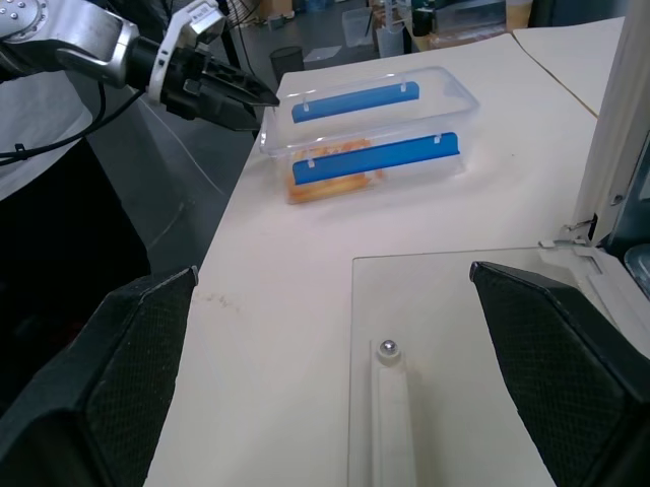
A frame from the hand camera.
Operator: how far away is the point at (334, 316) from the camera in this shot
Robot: ~10.8 in
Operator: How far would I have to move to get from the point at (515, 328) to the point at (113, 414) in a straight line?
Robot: ~3.0 in
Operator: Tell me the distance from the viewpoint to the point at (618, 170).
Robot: ~8.2 in
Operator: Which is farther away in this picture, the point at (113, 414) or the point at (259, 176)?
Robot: the point at (259, 176)
